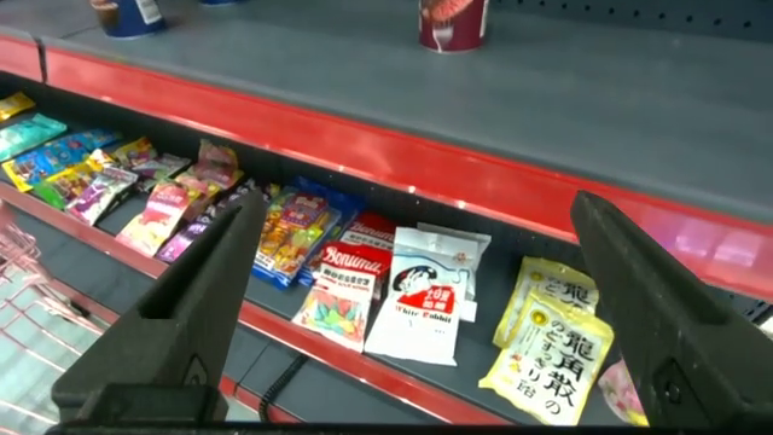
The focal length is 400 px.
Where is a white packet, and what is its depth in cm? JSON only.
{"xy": [414, 331], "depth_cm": 60.7}
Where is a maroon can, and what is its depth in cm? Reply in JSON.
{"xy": [452, 18], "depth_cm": 36.0}
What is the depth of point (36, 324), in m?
1.147
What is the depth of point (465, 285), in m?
0.636
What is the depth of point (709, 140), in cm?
27.6
